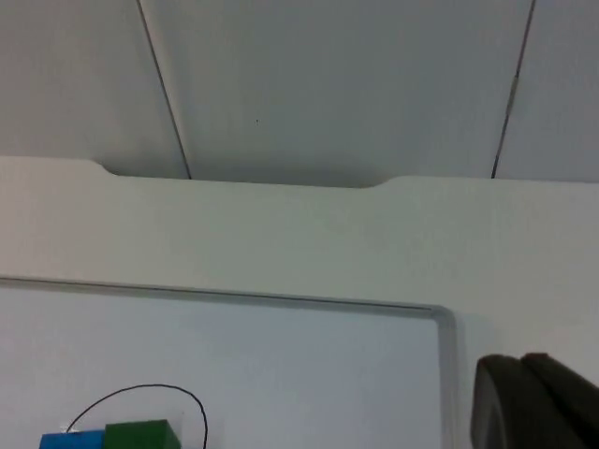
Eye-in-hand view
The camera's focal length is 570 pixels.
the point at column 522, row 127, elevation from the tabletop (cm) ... 7
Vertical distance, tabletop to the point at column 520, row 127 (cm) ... 7
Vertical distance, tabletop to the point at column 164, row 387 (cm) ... 0
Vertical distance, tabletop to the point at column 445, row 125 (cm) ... 7
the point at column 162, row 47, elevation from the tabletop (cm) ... 17
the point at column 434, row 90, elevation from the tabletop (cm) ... 12
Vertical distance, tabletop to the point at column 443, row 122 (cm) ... 7
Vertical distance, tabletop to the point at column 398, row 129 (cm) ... 6
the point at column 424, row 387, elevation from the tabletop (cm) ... 0
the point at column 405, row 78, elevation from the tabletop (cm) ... 13
